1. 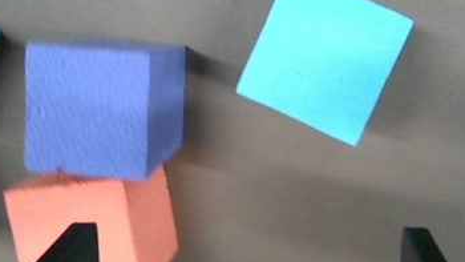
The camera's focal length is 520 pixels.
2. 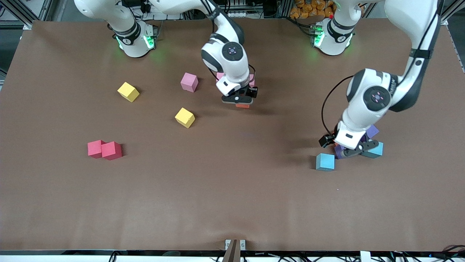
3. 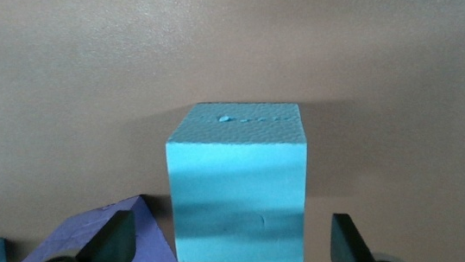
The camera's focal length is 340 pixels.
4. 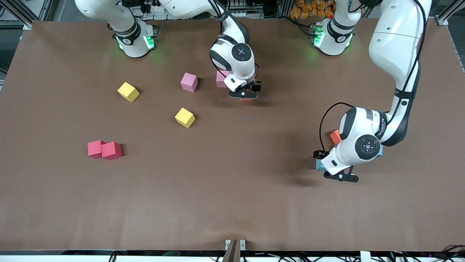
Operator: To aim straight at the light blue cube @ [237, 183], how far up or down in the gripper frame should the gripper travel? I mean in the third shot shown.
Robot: up 0.029 meters
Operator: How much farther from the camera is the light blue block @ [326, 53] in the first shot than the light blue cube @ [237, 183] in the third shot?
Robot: 0.082 meters
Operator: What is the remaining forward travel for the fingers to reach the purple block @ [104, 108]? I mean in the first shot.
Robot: 0.074 meters
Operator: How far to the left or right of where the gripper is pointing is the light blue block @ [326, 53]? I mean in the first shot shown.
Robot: right 0.029 meters
